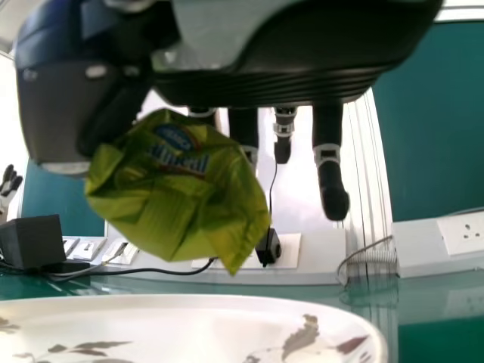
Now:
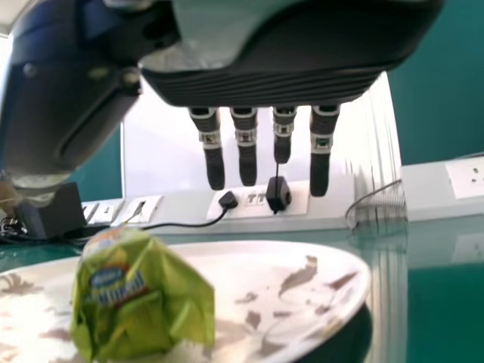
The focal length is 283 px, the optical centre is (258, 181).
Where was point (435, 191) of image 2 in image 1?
[428, 248]
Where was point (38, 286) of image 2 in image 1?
[13, 325]
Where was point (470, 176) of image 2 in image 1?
[461, 232]
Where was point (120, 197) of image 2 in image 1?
[102, 235]
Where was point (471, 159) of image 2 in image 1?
[463, 215]
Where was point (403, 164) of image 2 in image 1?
[394, 220]
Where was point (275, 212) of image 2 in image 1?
[264, 265]
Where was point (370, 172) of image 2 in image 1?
[361, 228]
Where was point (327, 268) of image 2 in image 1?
[330, 329]
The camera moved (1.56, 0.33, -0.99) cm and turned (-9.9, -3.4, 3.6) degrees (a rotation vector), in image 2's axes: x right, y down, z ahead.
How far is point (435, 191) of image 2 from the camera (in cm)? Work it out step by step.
Same point in image 1: (428, 248)
Lens distortion: too large to triangulate
Depth ≈ 42.9 cm
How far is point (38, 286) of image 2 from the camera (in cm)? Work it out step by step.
Same point in image 1: (13, 325)
Lens distortion: too large to triangulate
Depth ≈ 18.6 cm
